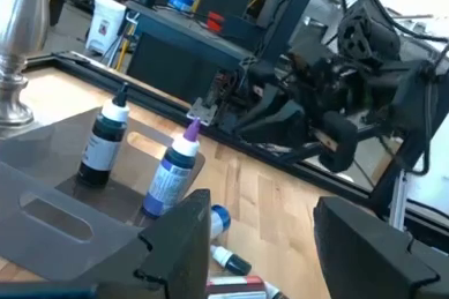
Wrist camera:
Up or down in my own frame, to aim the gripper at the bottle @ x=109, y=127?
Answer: Down.
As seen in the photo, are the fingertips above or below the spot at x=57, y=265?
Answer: Above.
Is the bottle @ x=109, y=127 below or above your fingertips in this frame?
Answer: Above.
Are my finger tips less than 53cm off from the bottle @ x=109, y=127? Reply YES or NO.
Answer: YES.
